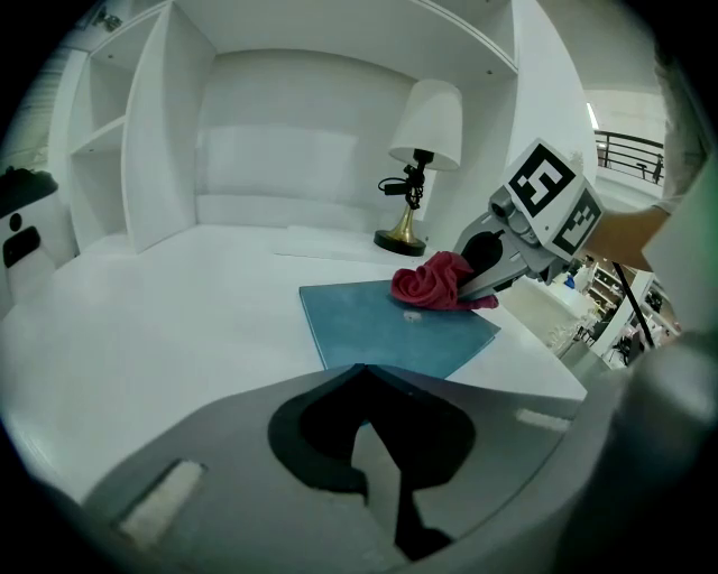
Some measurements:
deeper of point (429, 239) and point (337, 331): point (429, 239)
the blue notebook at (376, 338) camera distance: 0.14 metres
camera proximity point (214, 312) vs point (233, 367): point (233, 367)
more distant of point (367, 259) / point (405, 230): point (405, 230)
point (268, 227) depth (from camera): 0.39 metres
